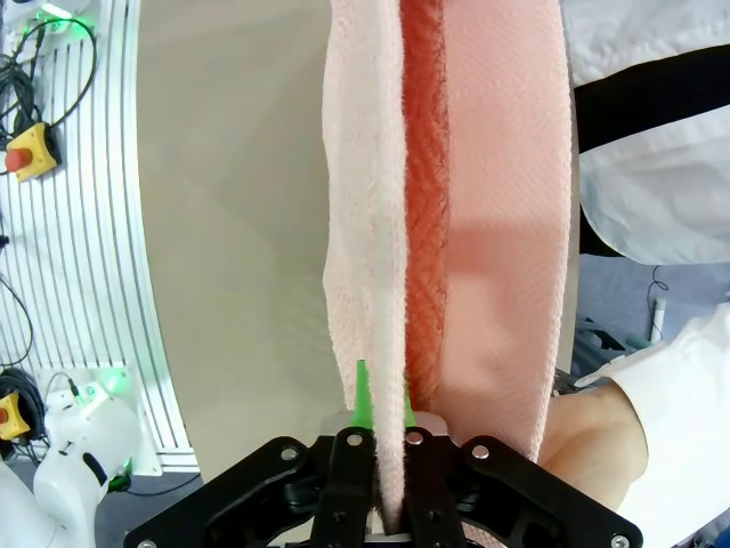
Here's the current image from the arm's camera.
Checking: how far is the surface at (146,171) from the surface at (171,55)?
Options: 289 mm | 538 mm | 1003 mm | 155 mm
155 mm
Is the surface at (307,337) set back farther from the camera than the surface at (115,328)?
Options: Yes | No
No
Please give distance of the surface at (115,328) from the surface at (172,128).
Options: 183 mm | 89 mm | 378 mm
378 mm
I want to know how far the surface at (69,104) is from the camera.
Options: 532 mm | 829 mm | 342 mm | 220 mm
532 mm
For this image, determine the depth of the surface at (171,55).
Options: 428 mm | 195 mm
428 mm
